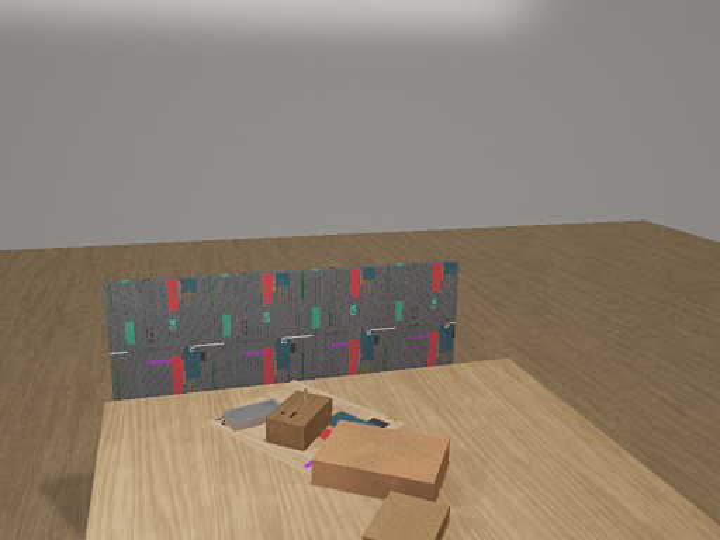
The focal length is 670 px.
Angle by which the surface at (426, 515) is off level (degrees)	0
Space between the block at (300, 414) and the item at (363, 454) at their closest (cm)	4
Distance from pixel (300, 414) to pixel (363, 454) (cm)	16
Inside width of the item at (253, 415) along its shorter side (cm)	4
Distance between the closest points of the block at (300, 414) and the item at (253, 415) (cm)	1
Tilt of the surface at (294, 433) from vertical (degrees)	0
